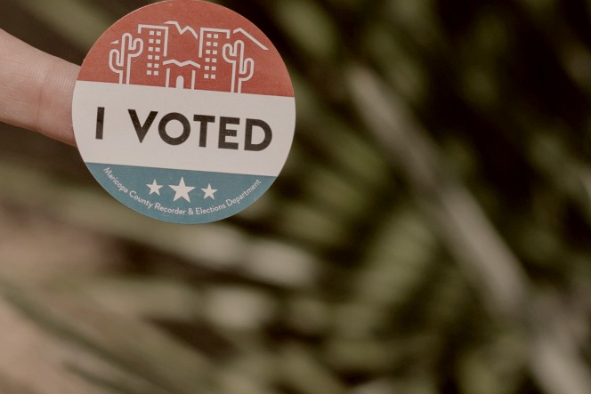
The round sticker located at <184, 111> to the point at <266, 150>, how far, in mm?
around 17 mm
How far away from the viewer does the round sticker located at <184, 111> sit, in mm?
around 216 mm
What's the camera-distance offset of the point at <379, 24> beyond the point at <238, 121>, in mm?
around 60 mm
Would you say the point at <266, 150> or the point at <331, 205> is farther from the camera?
the point at <331, 205>
I want to know how far the point at <238, 121> is from the point at <331, 205>. I need it in mm.
around 77 mm
